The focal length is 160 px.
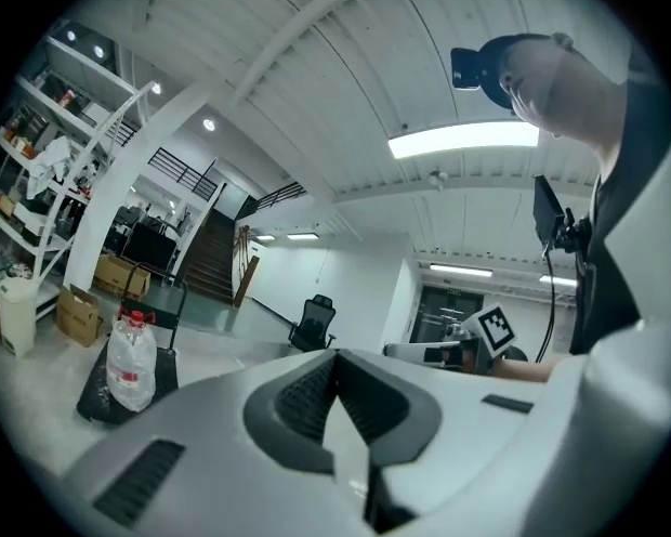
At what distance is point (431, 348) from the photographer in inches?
7.55

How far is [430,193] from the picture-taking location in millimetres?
1729

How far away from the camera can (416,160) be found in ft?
5.214

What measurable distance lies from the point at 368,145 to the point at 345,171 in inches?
22.69

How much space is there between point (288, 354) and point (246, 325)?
888 mm

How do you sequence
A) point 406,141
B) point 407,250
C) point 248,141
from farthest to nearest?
point 248,141 → point 407,250 → point 406,141

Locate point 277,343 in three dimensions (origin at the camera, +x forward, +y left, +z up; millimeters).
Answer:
(2263, 870, -1130)

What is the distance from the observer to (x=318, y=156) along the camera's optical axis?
2.034m

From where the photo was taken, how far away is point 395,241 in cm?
317.2

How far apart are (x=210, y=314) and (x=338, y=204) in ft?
8.947

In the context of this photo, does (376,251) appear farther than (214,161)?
No

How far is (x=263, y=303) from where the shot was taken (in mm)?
5004

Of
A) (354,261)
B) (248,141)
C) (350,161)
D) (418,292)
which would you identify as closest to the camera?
(350,161)

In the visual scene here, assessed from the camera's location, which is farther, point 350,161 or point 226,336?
point 350,161

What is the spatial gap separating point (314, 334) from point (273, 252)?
4.264 m

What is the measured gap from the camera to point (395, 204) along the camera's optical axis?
96.12 inches

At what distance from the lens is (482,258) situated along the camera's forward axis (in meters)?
2.722

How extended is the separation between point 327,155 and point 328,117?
560 millimetres

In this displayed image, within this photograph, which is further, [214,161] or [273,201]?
[214,161]

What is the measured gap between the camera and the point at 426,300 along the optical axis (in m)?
4.736

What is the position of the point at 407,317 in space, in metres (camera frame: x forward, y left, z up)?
(3.763, -1.776, -1.218)

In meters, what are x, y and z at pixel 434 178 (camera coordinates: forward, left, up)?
(1.333, -0.958, 0.882)

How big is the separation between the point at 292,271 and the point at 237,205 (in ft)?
19.143
